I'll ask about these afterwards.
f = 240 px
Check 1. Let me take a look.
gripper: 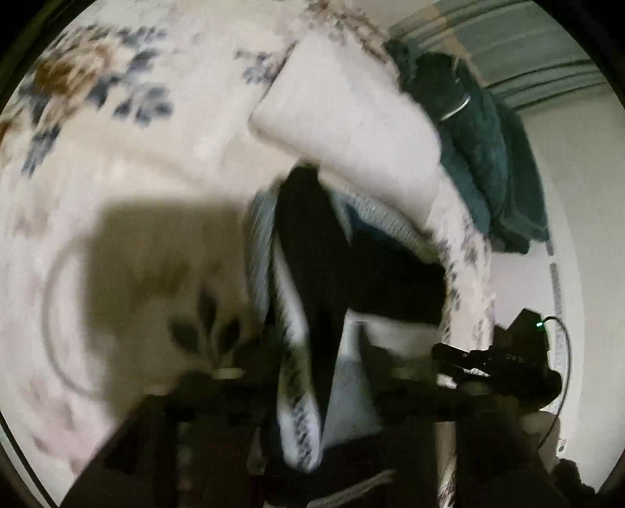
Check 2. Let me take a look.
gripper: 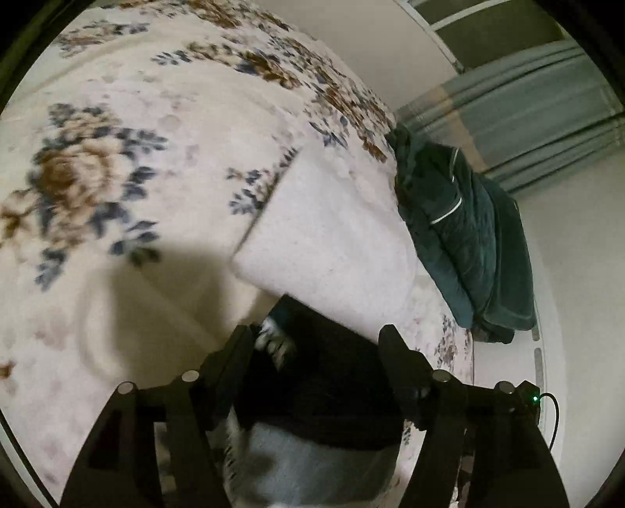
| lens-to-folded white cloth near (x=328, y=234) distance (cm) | 26.5 |
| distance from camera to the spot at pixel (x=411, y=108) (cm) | 96.0 |
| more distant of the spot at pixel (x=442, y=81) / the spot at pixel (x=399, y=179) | spot at pixel (x=442, y=81) |
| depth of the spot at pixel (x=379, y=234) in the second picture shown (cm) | 32.3 |
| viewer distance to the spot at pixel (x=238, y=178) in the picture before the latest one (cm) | 16.0 |
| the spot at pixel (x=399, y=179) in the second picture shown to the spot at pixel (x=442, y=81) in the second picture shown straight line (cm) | 87.6 |
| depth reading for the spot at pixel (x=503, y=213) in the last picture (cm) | 72.3 |
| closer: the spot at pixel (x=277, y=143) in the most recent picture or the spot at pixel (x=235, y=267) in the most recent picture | spot at pixel (x=235, y=267) in the most recent picture |
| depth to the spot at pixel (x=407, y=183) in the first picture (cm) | 25.6 |
